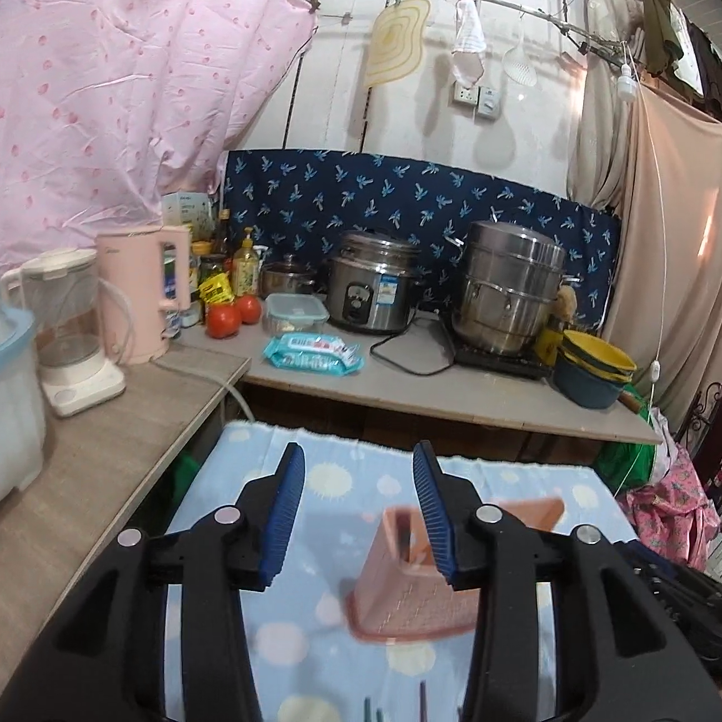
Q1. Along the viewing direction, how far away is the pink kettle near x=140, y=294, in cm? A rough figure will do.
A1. That's 50 centimetres.

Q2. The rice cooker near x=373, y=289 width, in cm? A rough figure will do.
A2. Probably around 22 centimetres.

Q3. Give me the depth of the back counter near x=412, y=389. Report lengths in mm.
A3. It's 687 millimetres away.

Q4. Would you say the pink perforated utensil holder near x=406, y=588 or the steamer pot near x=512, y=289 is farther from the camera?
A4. The steamer pot is further away.

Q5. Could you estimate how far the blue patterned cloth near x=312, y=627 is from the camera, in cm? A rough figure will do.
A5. The depth is 25 centimetres.

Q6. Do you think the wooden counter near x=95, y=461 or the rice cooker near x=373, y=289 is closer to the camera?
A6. Should be the wooden counter.

